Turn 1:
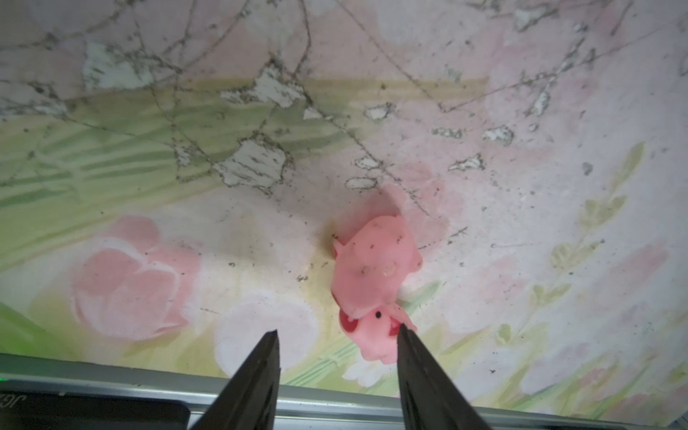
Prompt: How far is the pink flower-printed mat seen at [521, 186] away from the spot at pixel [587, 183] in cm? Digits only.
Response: 4.9

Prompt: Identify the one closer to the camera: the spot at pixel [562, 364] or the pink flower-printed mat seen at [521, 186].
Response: pink flower-printed mat seen at [521, 186]

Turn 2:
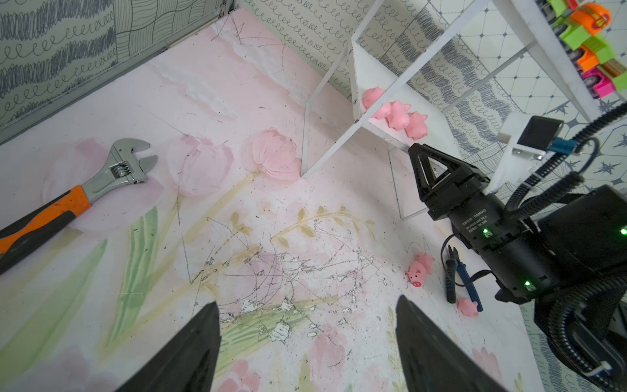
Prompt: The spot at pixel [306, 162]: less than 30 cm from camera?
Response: nope

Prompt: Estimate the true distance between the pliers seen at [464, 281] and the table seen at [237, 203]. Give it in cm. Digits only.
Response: 59.1

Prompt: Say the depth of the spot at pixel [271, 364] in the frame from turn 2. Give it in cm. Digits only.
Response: 26.5

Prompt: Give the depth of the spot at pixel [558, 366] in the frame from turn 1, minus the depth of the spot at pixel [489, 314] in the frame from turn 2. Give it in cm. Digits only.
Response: -33.6

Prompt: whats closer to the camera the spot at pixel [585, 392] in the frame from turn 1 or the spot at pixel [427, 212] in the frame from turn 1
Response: spot at pixel [427, 212] in the frame from turn 1

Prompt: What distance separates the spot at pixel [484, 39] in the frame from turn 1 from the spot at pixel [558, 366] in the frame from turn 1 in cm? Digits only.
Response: 29.1

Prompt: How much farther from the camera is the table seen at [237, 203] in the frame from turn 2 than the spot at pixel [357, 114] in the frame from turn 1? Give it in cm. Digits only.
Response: 22.6

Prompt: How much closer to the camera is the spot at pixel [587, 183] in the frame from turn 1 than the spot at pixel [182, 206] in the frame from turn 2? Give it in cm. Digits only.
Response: 14.0

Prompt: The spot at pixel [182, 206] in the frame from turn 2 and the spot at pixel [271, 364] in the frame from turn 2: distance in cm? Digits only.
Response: 21.5

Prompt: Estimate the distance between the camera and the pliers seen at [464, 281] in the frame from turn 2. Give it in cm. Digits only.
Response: 56.2

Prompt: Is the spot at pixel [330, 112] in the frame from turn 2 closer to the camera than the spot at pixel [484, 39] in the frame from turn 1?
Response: nope

